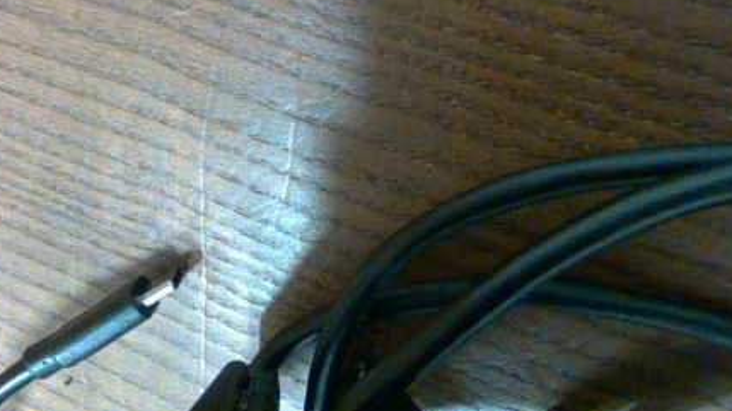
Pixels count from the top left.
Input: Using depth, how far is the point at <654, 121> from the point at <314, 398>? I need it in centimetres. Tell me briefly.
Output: About 6.4 centimeters, straight-line.
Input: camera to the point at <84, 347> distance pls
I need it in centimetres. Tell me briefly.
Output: About 10.5 centimeters.
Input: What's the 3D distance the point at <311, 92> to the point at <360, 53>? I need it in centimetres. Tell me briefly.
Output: Roughly 0.9 centimeters.
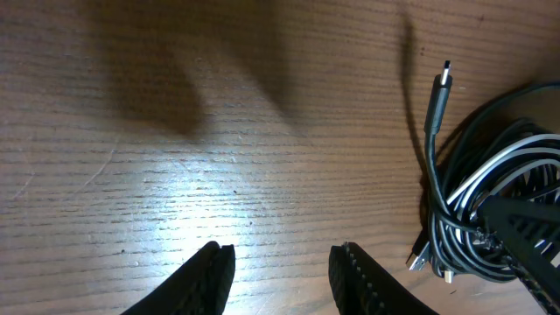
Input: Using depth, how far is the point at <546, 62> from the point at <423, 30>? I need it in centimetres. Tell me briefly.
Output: About 10.2 centimeters, straight-line.
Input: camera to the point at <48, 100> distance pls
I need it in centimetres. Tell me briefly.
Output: About 10.1 centimeters.
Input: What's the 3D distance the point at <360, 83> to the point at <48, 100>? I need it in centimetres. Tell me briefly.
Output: Roughly 13.0 centimeters.
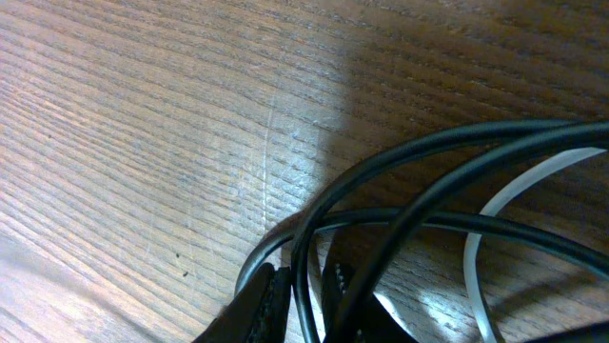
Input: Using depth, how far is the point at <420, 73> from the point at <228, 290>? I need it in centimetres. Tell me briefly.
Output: About 9.7 centimeters, straight-line.
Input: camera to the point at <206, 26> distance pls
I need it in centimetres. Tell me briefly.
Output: About 8.4 centimeters.
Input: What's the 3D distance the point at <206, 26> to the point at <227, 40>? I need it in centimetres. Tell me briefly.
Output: Roughly 0.7 centimeters.
